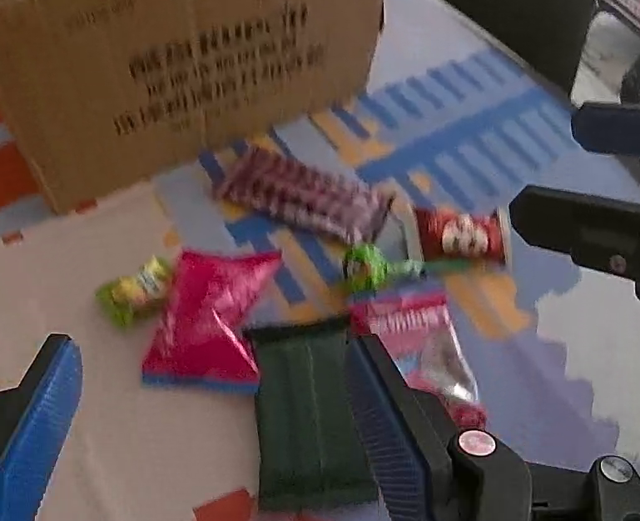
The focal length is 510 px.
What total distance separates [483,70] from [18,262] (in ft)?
1.209

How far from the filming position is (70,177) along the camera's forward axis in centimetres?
25.8

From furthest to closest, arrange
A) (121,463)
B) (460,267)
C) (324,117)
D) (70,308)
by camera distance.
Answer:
1. (324,117)
2. (460,267)
3. (70,308)
4. (121,463)

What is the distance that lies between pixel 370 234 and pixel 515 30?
1.930 ft

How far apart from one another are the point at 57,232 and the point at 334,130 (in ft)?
0.619

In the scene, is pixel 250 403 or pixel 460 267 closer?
pixel 250 403

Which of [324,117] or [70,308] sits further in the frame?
[324,117]

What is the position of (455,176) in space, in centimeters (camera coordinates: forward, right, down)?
(32.0, 8.9, -5.2)

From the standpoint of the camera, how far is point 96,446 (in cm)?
21.4

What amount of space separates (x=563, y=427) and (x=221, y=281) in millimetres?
193

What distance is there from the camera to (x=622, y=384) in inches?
9.89

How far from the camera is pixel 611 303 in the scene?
0.278 meters

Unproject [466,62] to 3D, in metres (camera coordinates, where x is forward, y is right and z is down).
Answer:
(0.386, 0.126, -0.156)

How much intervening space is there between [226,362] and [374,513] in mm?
98

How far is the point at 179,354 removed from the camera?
22.7 centimetres

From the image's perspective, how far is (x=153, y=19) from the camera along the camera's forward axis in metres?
0.208

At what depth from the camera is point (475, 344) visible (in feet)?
0.852

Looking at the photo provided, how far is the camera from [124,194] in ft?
0.958

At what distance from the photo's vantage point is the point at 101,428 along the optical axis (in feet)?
0.717

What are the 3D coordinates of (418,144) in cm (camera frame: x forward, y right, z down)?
(33.2, 6.7, -7.5)

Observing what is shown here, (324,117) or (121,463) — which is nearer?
(121,463)

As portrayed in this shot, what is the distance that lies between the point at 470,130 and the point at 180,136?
0.199 m

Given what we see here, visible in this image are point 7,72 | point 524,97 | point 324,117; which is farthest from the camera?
point 524,97
